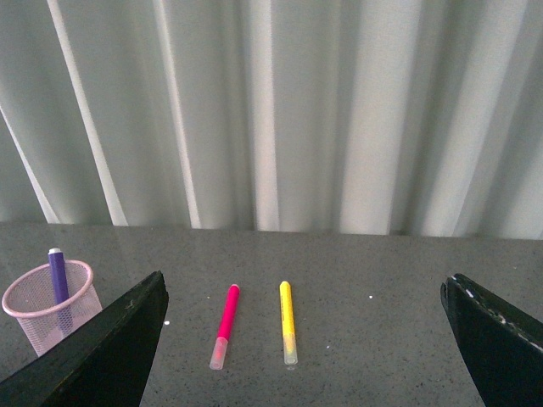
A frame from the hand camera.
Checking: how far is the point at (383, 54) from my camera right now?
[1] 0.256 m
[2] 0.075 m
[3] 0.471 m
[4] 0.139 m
3
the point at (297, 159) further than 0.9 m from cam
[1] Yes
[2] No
2
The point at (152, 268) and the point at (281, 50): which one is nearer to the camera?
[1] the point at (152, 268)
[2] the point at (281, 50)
2
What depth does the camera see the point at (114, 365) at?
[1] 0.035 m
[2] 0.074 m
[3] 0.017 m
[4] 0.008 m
2
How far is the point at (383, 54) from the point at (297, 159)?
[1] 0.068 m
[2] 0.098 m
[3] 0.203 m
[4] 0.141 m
3
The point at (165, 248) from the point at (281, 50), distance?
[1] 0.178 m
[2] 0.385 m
2
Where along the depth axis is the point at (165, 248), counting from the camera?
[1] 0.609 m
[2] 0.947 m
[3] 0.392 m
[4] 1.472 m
1
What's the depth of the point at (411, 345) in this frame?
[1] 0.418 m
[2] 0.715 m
1
